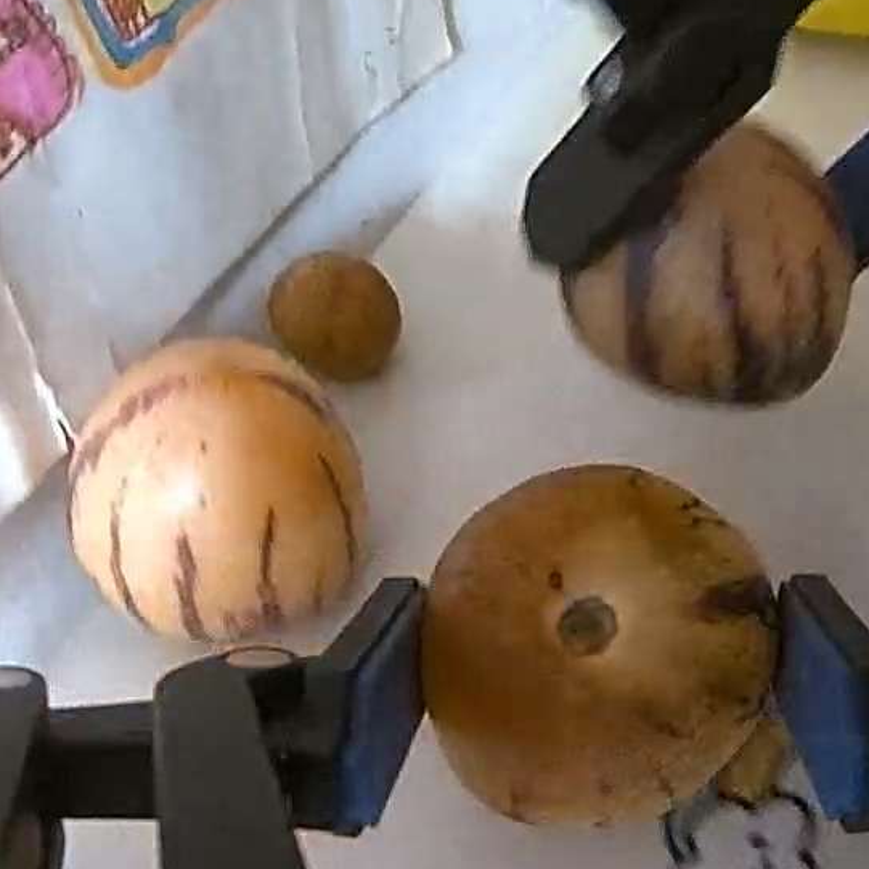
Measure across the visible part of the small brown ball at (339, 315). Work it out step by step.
Real size ~ 3.0 cm
Edge pixels: (281, 270), (393, 357)
Apparent size = sqrt((393 - 281)**2 + (357 - 270)**2) = 142 px
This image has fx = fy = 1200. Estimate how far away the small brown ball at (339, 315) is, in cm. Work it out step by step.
Depth = focal length * real size / apparent size = 1200 * 3.0 / 142 = 25.4 cm
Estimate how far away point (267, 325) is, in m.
0.255
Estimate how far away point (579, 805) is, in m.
0.124
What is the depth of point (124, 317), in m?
0.212
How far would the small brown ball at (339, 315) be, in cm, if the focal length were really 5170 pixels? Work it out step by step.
Depth = focal length * real size / apparent size = 5170 * 3.0 / 142 = 109.2 cm
